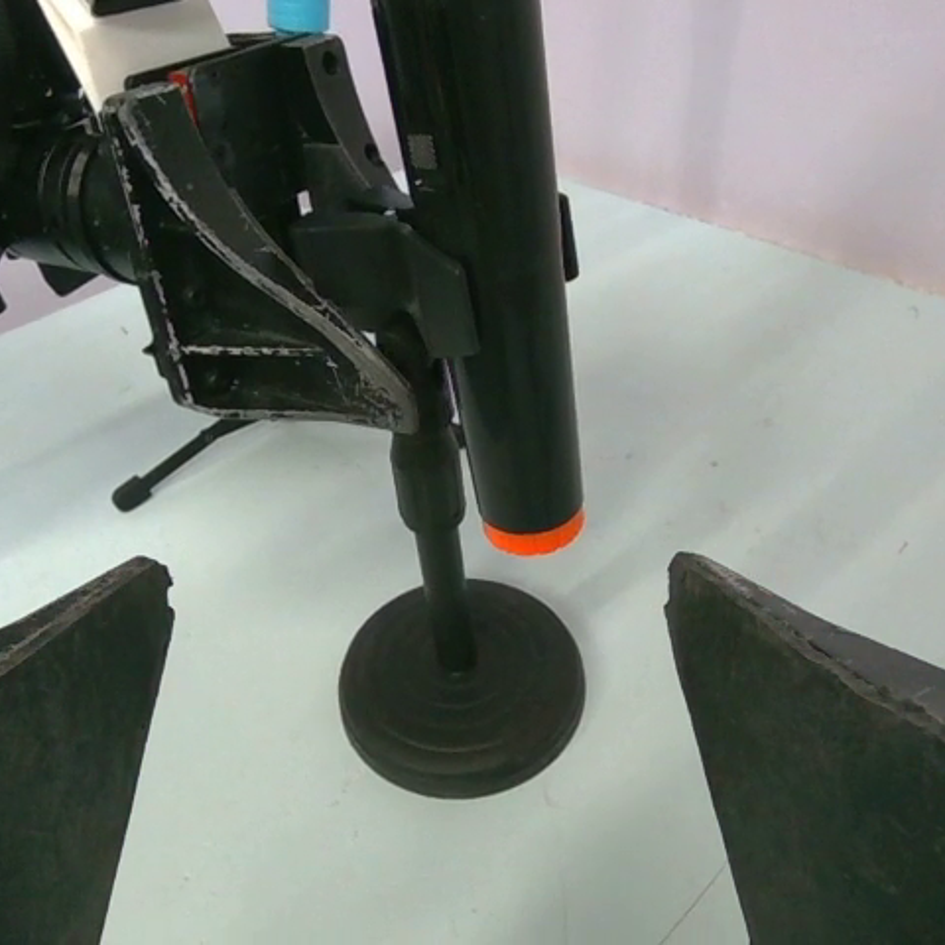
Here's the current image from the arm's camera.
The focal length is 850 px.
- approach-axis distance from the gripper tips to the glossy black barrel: 9.9 centimeters
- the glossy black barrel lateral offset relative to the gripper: 0.9 centimeters to the right
